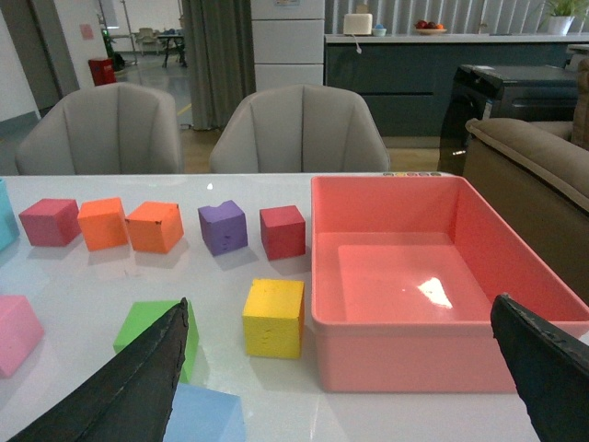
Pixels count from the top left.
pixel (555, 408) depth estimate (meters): 0.08
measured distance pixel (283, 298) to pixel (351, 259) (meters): 0.20
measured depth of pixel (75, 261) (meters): 0.58
